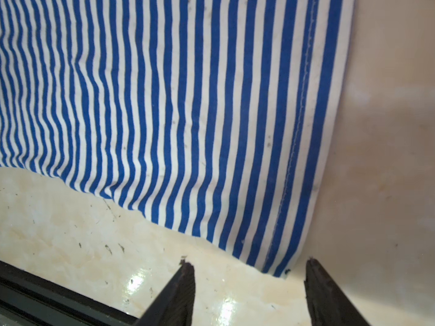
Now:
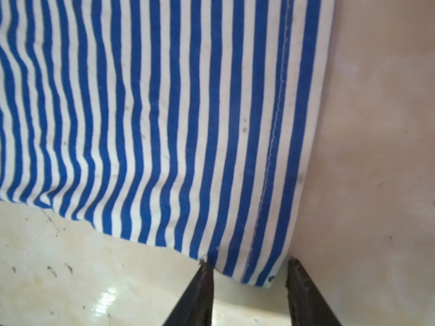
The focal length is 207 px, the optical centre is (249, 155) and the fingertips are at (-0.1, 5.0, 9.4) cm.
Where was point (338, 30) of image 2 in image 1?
[353, 63]
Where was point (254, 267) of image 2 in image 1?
[273, 260]
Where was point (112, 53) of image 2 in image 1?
[164, 79]
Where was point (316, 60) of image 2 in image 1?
[331, 90]
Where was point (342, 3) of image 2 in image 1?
[355, 42]
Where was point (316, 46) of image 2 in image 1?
[332, 78]
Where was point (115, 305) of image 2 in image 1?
[156, 281]
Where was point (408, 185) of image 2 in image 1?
[414, 200]
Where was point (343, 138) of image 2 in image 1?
[355, 155]
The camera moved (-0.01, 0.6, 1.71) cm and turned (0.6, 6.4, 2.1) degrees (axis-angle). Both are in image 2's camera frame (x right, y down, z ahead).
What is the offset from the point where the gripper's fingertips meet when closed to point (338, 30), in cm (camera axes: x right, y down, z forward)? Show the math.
Same point in image 1: (353, 63)
Lens distortion: small
Corrected for the turn = (353, 63) rotated by (-0.6, -6.4, -2.1) degrees = (322, 67)
Disparity in y = 67 - 30 = 37 px
Pixels from centre = 67 - 155 = -88 px
Depth = (focal length * move down - pixels from centre * move ahead) / disparity = (207 * 0.6 - (-88) * 1.71) / 37 = (124.2 - (-150.48)) / 37 = 274.68 / 37 = 7.4 cm
Right of the camera ~ 3.2 cm
Down from the camera ~ -4.2 cm
From the fingertips = (right, down, depth) - fingertips = (3.2, -4.2, 7.4) - (-0.1, 5.0, 9.4) = (3.3, -9.2, -2.0) cm
Between the fingers? no
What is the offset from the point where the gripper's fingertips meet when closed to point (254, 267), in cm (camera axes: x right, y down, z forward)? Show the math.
Same point in image 1: (273, 260)
Lens distortion: small
Corrected for the turn = (273, 260) rotated by (-0.6, -6.4, -2.1) degrees = (254, 261)
Disparity in y = 261 - 267 = -6 px, too small to triangulate
Depth by eye ~ 9.7 cm
Right of the camera ~ 0.2 cm
Down from the camera ~ 4.9 cm
From the fingertips = (right, down, depth) - fingertips = (0.2, 4.9, 9.7) - (-0.1, 5.0, 9.4) = (0.3, -0.1, 0.3) cm
Between the fingers? yes
